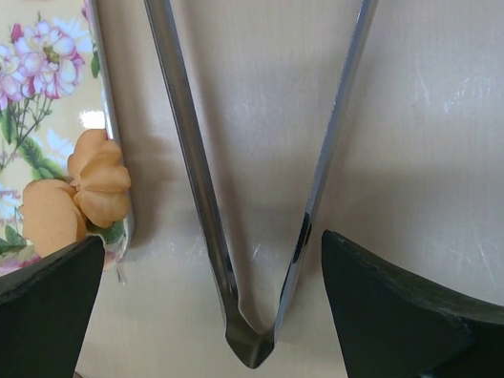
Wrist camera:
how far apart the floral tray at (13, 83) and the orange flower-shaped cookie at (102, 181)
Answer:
about 0.082 m
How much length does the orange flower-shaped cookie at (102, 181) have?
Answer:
about 0.044 m
